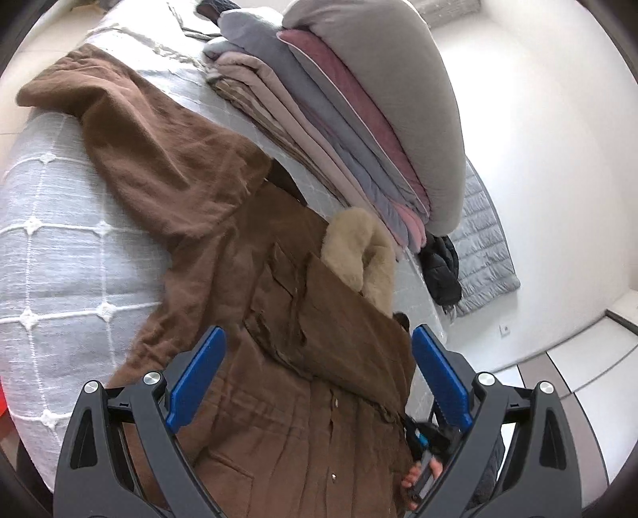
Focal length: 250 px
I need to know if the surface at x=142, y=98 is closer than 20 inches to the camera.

Yes.

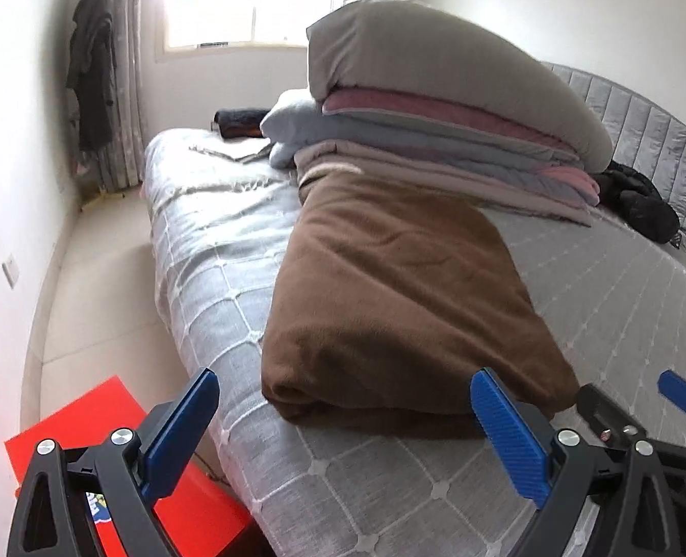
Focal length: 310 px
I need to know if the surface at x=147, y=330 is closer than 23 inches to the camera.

No.

